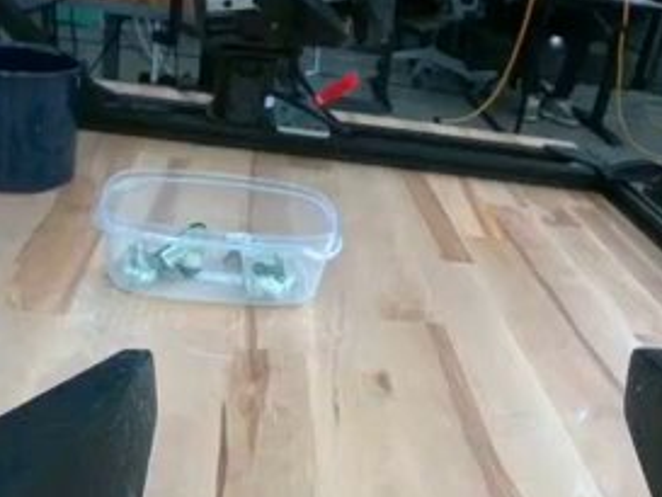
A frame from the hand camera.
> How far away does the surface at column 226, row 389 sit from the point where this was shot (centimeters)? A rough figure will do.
The camera is 39 cm from the surface at column 226, row 389.
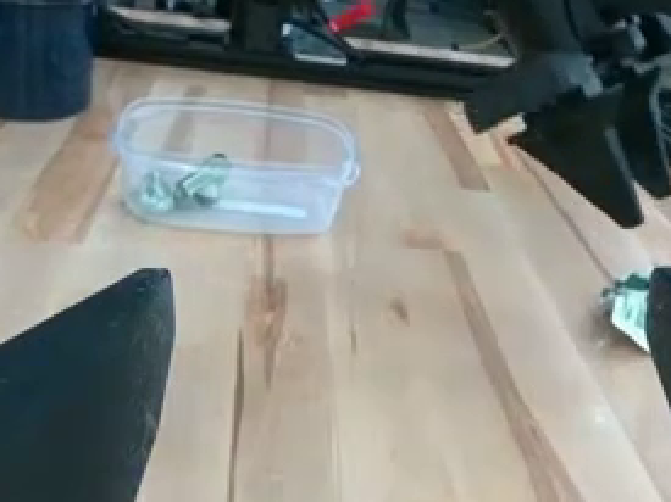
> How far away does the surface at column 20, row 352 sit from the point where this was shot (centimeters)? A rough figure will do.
The camera is 8 cm from the surface at column 20, row 352.
